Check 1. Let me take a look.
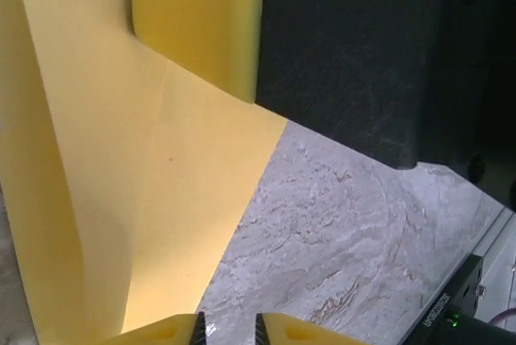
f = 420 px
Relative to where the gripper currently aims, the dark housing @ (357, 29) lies 21 mm right and 64 mm up.
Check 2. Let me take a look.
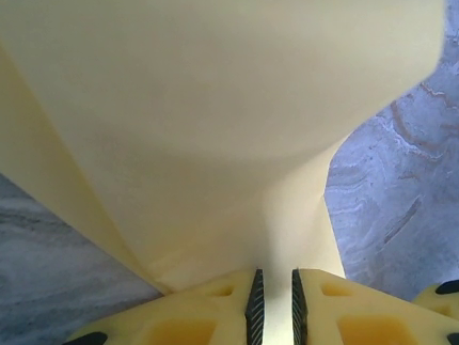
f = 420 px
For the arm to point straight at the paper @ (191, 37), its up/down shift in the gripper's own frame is 57 mm up.
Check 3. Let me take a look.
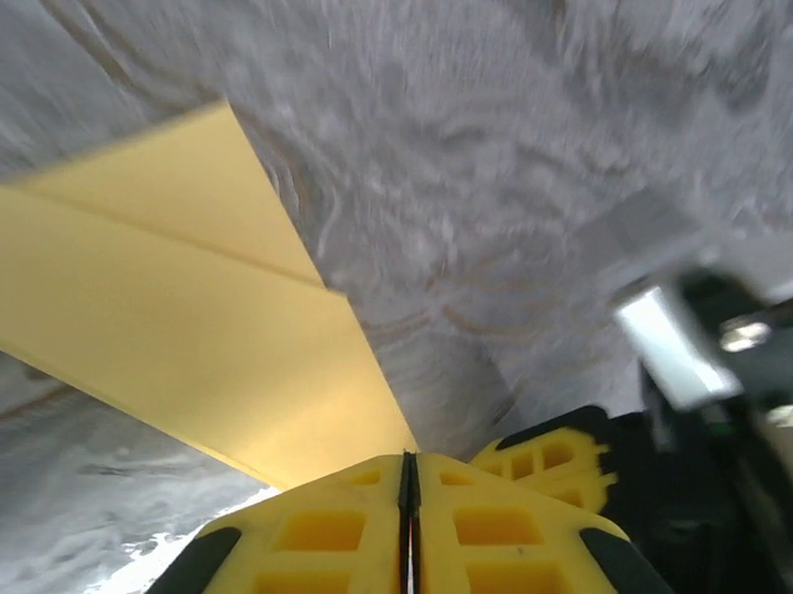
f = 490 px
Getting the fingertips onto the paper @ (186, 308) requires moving 55 mm left, 18 mm up and 37 mm forward.
